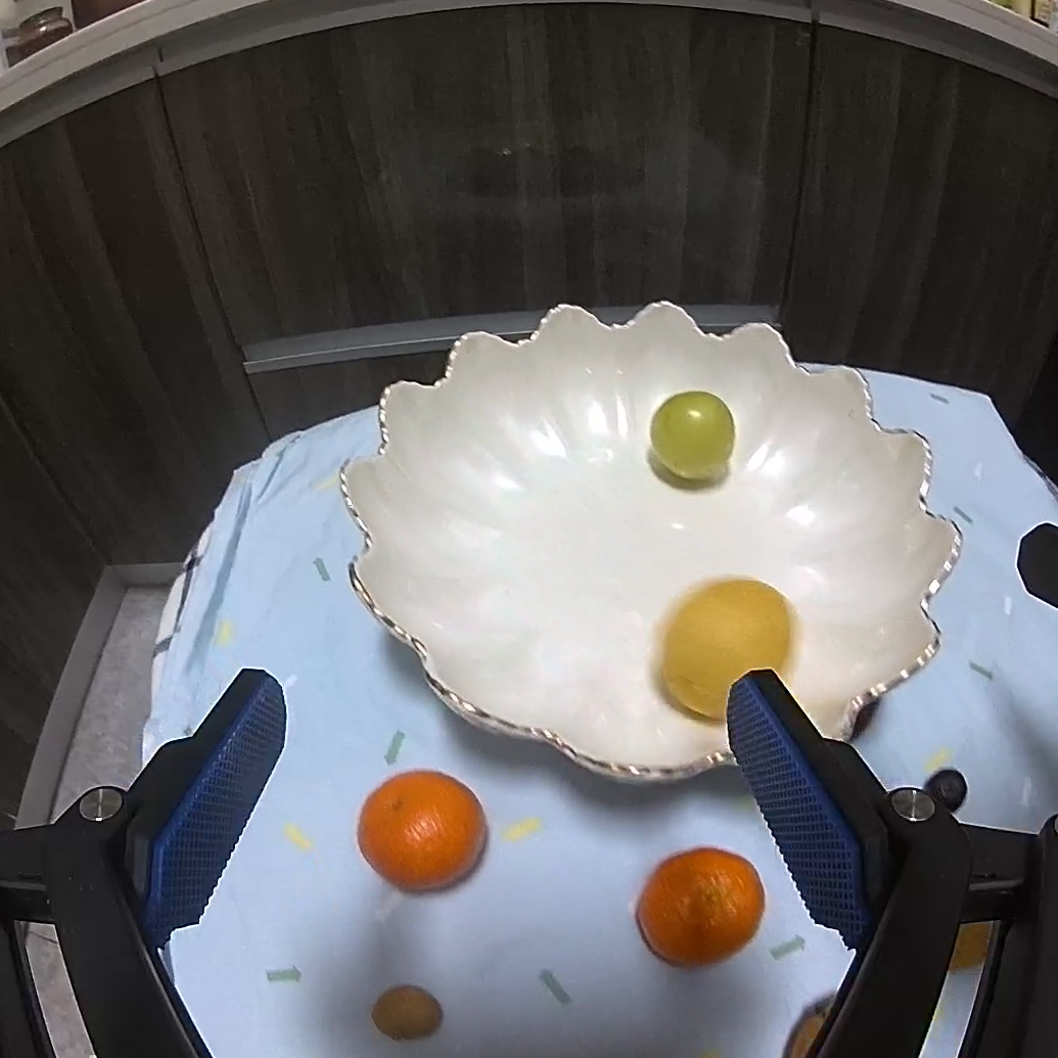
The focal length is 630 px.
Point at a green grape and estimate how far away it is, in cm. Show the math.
Position in the image: (692, 432)
Edge pixels: (692, 391), (692, 480)
Size in the image = 480 - 391 = 89 px
Actual size ≈ 4.9 cm
Depth = focal length × actual size / size in the image = 630 × 4.9 / 89 = 34.7 cm
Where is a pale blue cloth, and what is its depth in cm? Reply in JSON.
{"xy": [572, 1037], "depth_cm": 16.5}
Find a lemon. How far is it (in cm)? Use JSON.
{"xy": [731, 626], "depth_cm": 22.3}
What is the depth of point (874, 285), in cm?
57.4
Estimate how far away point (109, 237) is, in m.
0.510
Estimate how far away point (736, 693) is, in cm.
10.9
